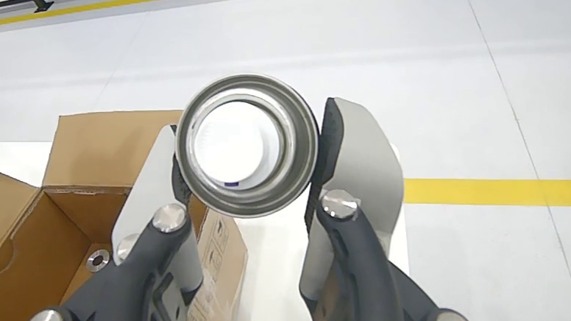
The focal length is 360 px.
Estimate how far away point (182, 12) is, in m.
2.347
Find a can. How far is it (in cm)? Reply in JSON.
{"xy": [254, 145], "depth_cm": 9.3}
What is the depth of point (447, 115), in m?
1.324
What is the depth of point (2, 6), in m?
2.977
